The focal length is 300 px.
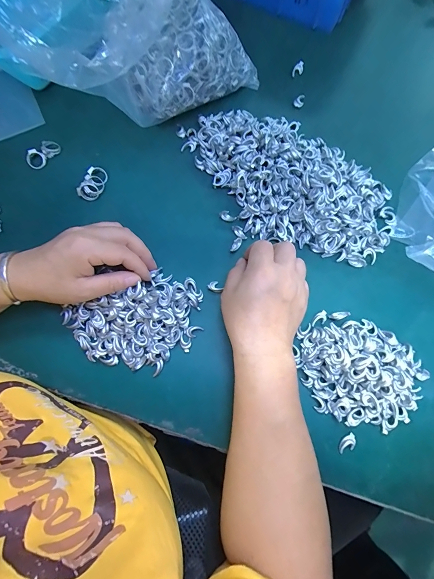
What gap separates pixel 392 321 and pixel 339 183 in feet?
0.541

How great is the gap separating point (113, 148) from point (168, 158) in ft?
0.240

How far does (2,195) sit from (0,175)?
0.027m

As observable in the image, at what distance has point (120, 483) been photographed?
0.725 feet

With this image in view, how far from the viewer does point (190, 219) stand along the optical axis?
36.3 centimetres

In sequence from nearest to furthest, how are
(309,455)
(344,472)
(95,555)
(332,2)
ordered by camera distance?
(95,555), (309,455), (344,472), (332,2)

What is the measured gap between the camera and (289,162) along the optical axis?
1.147ft

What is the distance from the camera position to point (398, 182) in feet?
1.186

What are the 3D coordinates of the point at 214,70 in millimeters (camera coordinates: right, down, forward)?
(-3, -254, 343)

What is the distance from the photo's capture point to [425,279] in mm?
344

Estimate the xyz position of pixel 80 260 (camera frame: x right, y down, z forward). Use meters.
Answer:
(-0.126, -0.027, 0.274)

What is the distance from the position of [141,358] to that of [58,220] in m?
0.209

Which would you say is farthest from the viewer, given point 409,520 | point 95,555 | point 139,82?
point 409,520

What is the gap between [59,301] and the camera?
292mm

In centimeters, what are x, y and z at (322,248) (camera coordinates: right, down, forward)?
(12.0, -4.7, 33.8)

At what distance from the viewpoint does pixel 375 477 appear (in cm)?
28.7

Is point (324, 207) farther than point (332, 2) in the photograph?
No

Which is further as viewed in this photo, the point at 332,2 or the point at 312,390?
the point at 332,2

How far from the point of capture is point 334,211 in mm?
336

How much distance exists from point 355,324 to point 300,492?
167 mm

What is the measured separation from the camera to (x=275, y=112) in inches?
15.14

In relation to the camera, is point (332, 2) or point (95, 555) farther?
point (332, 2)

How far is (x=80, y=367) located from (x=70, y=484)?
0.423ft
